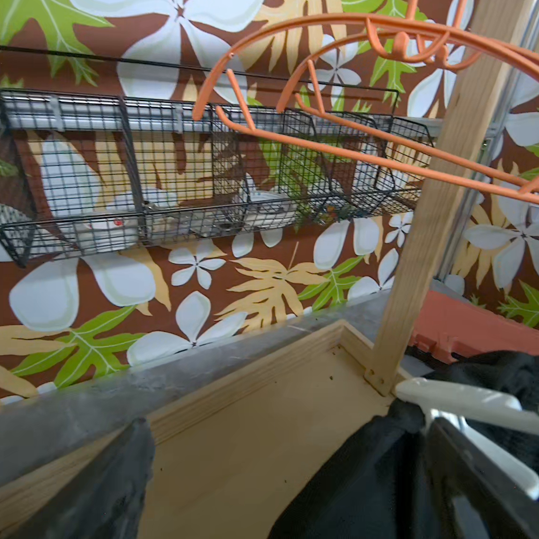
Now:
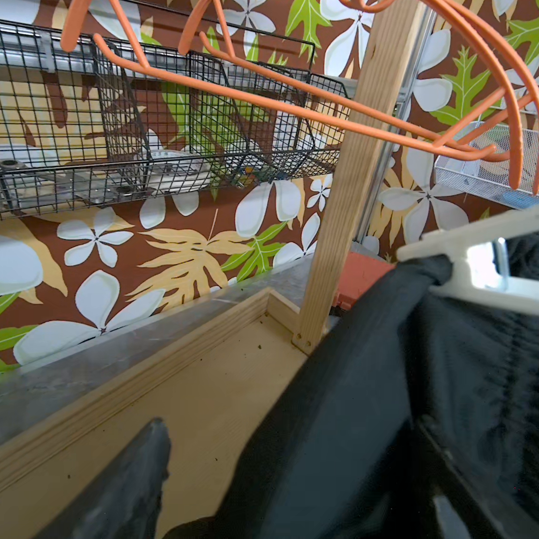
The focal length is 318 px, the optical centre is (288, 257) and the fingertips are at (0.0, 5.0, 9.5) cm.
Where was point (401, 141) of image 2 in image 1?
[483, 188]
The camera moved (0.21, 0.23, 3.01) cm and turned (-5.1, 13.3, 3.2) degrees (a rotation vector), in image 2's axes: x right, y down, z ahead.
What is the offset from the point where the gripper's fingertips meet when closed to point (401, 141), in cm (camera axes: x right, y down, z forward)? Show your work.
In image 1: (483, 188)
Lens distortion: small, but non-square pixels can throw off triangulation
Depth by eye ≈ 25.5 cm
Right of the camera ≈ 9.1 cm
Down from the camera ≈ -8.8 cm
Offset = (right, down, depth) - fingertips = (9.1, -8.8, 25.5) - (0.0, 5.0, 9.5) = (9.1, -13.8, 16.0) cm
If I closed now, would that point be between the fingertips? no
